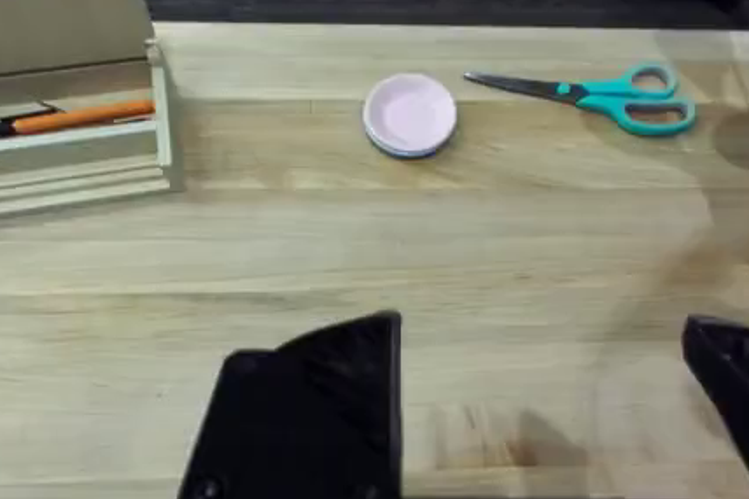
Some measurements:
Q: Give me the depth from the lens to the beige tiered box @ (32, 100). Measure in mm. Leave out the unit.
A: 543
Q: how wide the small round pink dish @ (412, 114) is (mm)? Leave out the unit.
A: 83
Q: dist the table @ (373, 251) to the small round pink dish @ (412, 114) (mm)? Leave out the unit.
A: 135
